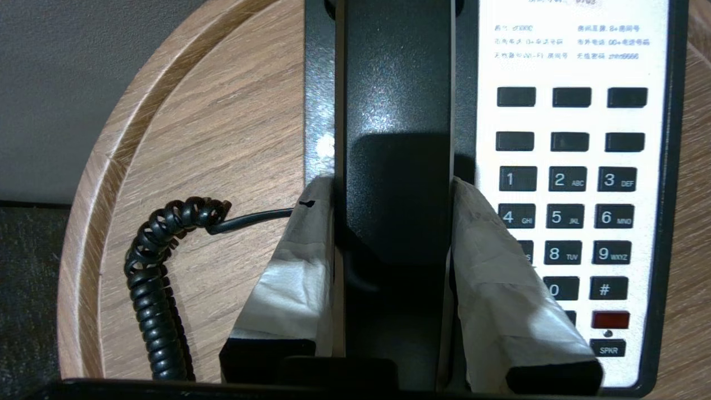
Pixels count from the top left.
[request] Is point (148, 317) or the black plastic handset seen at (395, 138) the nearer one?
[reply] black plastic handset seen at (395, 138)
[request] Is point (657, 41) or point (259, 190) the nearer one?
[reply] point (657, 41)
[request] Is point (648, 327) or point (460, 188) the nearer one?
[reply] point (460, 188)
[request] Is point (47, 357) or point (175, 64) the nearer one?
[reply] point (175, 64)
